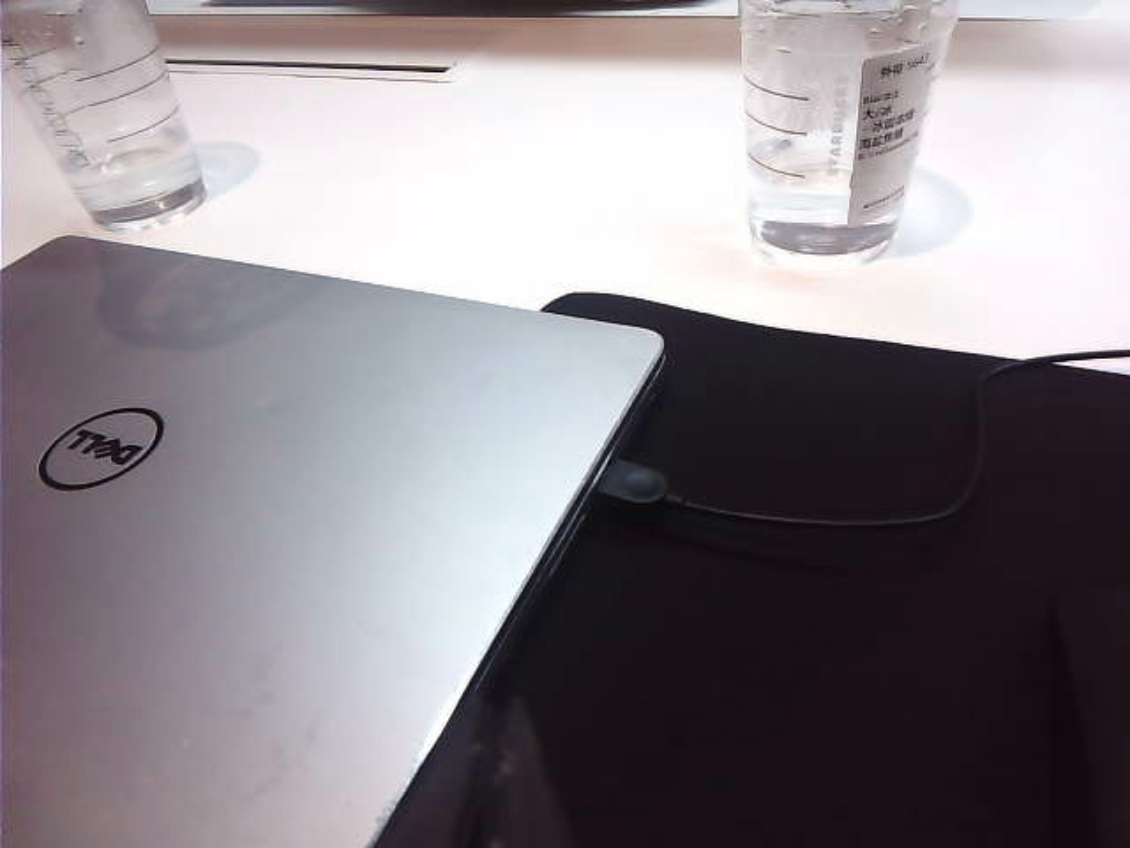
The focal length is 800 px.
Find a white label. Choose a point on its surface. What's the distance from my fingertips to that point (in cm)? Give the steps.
Where the fingertips would meet: pixel (500, 734), depth ≈ 9.6 cm
White label: pixel (883, 133), depth ≈ 30.9 cm
Ahead = object depth - fingertip depth = 30.9 - 9.6 = 21.3 cm
Right of the fingertips ≈ 12.7 cm
Down from the fingertips ≈ -14.8 cm
Total distance = sqrt(ahead^2 + right^2 + down^2) = sqrt(21.3^2 + 12.7^2 + (-14.8)^2) = 28.9 cm
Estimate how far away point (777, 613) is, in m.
0.217
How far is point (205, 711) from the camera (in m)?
0.192
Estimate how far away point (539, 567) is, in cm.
21.8
